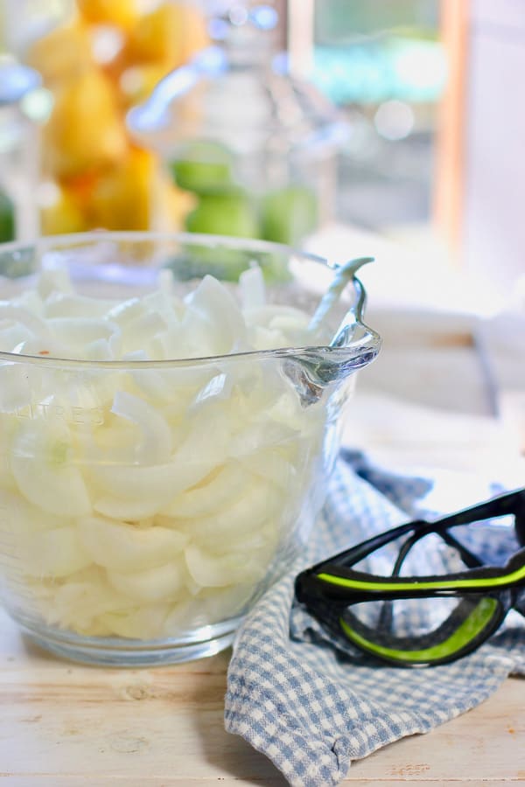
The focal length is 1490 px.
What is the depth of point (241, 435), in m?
0.599
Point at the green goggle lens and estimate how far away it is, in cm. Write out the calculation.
Position in the image: (422, 629)
Endpoints: (345, 634), (499, 623)
Apparent size = √((499 - 345)² + (634 - 623)²) = 154 px
Physical size ≈ 6.6 cm
Depth = focal length × physical size / apparent size = 1490 × 6.6 / 154 = 63.9 cm
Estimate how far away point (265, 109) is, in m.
1.098
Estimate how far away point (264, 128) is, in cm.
109.0
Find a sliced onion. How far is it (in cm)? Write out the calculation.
Position in the image: (129, 544)
Endpoints: (80, 538), (181, 550)
Apparent size = √((181 - 80)² + (550 - 538)²) = 102 px
Physical size ≈ 4.1 cm
Depth = focal length × physical size / apparent size = 1490 × 4.1 / 102 = 59.9 cm
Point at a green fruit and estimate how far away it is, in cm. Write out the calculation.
Position in the image: (224, 216)
Endpoints: (188, 214), (256, 218)
Apparent size = √((256 - 188)² + (218 - 214)²) = 68 px
Physical size ≈ 4.8 cm
Depth = focal length × physical size / apparent size = 1490 × 4.8 / 68 = 105.2 cm
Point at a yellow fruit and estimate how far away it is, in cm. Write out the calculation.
Position in the image: (84, 128)
Endpoints: (70, 177), (98, 71)
Apparent size = √((98 - 70)² + (177 - 71)²) = 110 px
Physical size ≈ 8.2 cm
Depth = focal length × physical size / apparent size = 1490 × 8.2 / 110 = 111.1 cm
